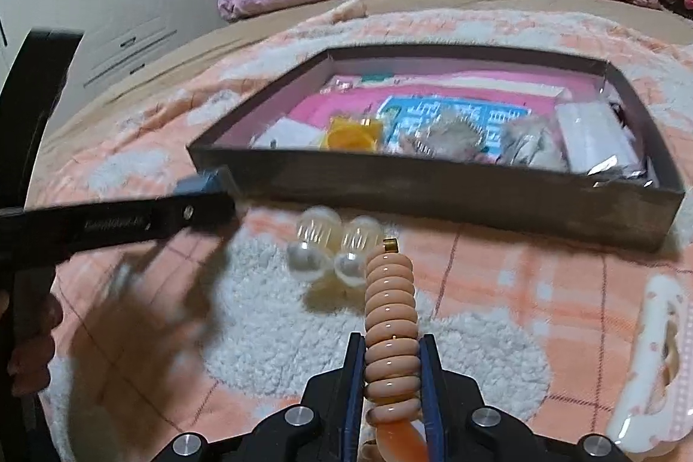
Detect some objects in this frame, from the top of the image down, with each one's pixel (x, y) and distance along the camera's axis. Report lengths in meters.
clear plastic bag: [451, 135]; 0.217 m
clear plastic bag: [534, 141]; 0.177 m
clear plastic bag: [595, 142]; 0.177 m
gray open box: [622, 213]; 0.150 m

